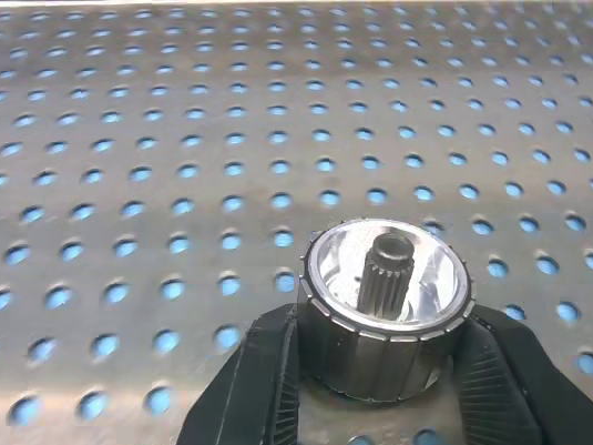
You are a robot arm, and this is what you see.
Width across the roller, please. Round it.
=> ~3 centimetres
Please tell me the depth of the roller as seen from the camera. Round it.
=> ~8 centimetres
